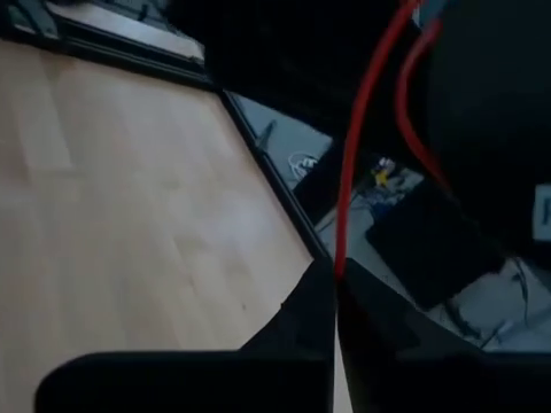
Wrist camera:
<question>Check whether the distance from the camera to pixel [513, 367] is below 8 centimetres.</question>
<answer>yep</answer>
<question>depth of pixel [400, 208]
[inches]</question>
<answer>Depth: 85.1 inches.</answer>
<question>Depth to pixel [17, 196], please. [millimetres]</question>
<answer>It's about 377 millimetres away.</answer>
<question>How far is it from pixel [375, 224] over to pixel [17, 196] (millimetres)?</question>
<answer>approx 2096 millimetres</answer>
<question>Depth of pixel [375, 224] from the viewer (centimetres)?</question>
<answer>Roughly 227.8 centimetres from the viewpoint.</answer>
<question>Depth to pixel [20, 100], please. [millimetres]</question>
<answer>About 459 millimetres from the camera.</answer>
